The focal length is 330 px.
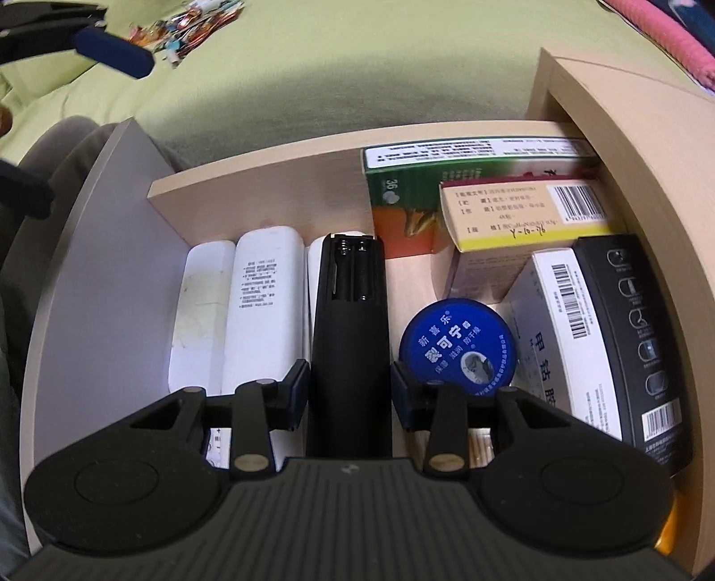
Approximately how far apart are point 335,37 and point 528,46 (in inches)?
8.64

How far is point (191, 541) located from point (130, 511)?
0.042 feet

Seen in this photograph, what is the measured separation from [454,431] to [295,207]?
17.5 centimetres

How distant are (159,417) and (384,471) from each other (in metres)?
0.06

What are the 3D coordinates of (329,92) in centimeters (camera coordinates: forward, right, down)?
(31.6, -2.1, -20.6)

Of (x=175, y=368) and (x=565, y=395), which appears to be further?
(x=175, y=368)

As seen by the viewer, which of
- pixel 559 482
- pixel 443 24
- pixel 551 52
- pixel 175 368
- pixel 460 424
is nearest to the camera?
pixel 559 482

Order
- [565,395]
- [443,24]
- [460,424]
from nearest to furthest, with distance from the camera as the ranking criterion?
[460,424]
[565,395]
[443,24]

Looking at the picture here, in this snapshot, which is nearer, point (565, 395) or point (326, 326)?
point (565, 395)

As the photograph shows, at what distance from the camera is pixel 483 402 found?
85mm

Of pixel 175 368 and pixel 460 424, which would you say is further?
pixel 175 368

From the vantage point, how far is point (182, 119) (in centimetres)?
31.4

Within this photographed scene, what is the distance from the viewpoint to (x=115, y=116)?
0.30 m

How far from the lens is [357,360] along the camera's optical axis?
13.5 centimetres

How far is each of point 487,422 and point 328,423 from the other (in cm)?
6.1

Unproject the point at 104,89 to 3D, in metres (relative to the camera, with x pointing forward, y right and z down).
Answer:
(0.353, -0.388, -0.312)

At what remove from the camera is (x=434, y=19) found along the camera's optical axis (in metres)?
0.28

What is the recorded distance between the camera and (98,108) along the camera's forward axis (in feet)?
1.06

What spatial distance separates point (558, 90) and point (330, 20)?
0.33 m

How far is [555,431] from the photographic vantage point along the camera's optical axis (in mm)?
59

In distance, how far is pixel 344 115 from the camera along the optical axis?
0.34 meters

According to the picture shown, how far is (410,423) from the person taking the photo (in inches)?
3.73

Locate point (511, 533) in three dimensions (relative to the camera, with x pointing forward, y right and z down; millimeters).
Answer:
(36, 24, 38)
